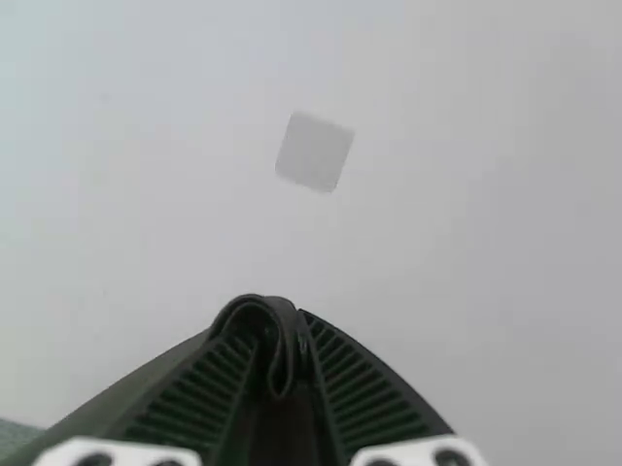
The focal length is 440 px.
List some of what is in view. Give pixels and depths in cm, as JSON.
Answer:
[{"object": "small square plate", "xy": [313, 151], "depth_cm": 38.5}]

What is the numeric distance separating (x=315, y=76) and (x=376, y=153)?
85mm

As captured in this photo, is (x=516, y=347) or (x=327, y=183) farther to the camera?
(x=516, y=347)

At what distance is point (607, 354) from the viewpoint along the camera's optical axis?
463 mm

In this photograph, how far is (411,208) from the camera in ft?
1.331

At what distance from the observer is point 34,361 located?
0.436m

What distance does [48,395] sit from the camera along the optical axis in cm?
44.7

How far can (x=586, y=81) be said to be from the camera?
38.9cm

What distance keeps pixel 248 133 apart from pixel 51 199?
18.9 centimetres

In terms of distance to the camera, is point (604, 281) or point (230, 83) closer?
point (230, 83)

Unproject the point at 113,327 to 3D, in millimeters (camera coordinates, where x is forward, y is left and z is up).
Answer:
(430, 203, -92)

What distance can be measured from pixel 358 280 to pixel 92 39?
30.5 centimetres

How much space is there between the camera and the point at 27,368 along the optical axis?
1.437 feet

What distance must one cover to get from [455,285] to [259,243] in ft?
0.643

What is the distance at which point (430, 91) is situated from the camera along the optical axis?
15.04 inches

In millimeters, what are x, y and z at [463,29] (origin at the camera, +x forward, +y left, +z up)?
(372, -120, 172)

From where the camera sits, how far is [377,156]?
0.390m

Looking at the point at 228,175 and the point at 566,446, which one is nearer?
the point at 228,175
